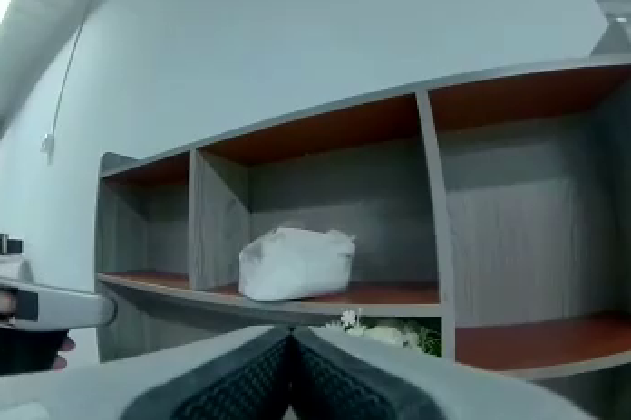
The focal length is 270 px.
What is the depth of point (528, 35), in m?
0.31
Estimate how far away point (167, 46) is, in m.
0.67
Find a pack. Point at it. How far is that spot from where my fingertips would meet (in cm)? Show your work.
Where the fingertips would meet: at (284, 325), depth ~ 10.7 cm
Pack: at (294, 263), depth ~ 29.0 cm
Ahead = object depth - fingertip depth = 29.0 - 10.7 = 18.3 cm
Right of the fingertips ~ 0.0 cm
Down from the fingertips ~ 1.9 cm
Straight-line distance = sqrt(ahead**2 + right**2 + down**2) = sqrt(18.3**2 + 0.0**2 + 1.9**2) = 18.4 cm
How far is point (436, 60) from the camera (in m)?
0.37
